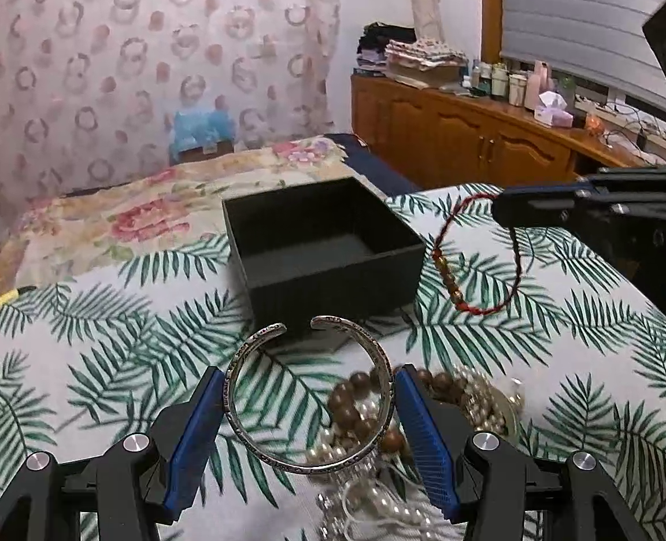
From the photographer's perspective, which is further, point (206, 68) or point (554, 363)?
point (206, 68)

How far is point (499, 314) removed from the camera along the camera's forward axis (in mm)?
270

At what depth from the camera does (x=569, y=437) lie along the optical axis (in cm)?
17.9

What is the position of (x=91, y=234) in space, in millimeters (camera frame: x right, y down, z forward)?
(-764, -121, 941)

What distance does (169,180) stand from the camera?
3.988 ft

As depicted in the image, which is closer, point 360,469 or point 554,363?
point 360,469

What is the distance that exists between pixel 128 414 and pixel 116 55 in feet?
6.575

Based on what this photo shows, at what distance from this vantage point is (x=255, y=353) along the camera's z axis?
240 mm

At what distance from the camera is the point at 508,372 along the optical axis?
0.740ft

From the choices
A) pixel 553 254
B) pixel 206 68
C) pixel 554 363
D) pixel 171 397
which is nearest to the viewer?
pixel 171 397

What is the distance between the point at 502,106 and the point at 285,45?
1.257 meters

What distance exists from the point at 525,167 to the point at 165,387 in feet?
4.600

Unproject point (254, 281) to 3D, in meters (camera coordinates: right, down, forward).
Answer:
(-0.067, 0.009, 0.299)

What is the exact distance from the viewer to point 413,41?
1.794 m

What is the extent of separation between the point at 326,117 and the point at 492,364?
2167 mm

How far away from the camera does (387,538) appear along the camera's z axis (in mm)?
142

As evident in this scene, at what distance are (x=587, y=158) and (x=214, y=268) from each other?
1286 millimetres

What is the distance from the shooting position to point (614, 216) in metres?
0.100

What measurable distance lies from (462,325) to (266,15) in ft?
6.830

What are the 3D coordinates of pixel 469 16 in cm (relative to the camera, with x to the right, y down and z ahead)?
(79.5, -144.4, 153.3)

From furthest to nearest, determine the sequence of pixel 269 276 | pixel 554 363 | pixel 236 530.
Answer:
pixel 269 276 → pixel 554 363 → pixel 236 530

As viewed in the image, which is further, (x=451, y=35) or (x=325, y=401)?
(x=451, y=35)

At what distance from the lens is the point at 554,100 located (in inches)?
42.69
